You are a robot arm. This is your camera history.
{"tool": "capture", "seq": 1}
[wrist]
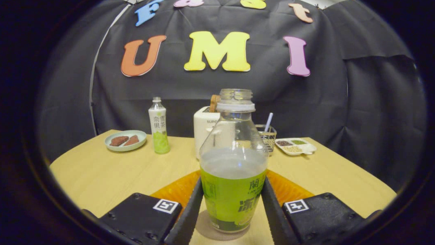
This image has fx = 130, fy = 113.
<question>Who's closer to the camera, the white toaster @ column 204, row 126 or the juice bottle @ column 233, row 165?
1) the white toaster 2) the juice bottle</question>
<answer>2)</answer>
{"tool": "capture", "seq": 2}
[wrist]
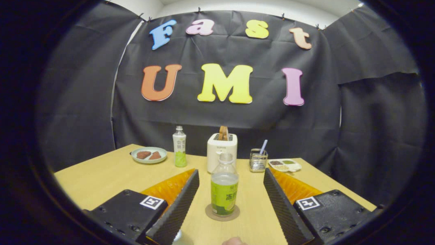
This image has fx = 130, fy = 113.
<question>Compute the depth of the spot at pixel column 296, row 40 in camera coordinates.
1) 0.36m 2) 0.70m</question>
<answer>2)</answer>
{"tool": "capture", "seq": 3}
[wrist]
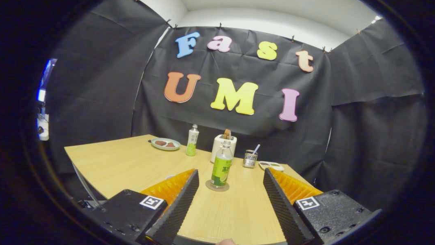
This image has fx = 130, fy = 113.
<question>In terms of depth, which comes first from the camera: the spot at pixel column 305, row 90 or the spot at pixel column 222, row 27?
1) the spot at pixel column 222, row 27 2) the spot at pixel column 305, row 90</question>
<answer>2)</answer>
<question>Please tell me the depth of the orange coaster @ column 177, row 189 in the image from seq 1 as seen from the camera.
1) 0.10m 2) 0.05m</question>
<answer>1)</answer>
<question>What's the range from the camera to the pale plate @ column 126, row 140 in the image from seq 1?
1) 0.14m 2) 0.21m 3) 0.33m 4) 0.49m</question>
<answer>4)</answer>
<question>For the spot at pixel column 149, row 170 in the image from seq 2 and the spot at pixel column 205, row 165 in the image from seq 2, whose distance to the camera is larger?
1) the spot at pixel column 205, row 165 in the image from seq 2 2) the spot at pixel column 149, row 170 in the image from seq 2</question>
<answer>1)</answer>
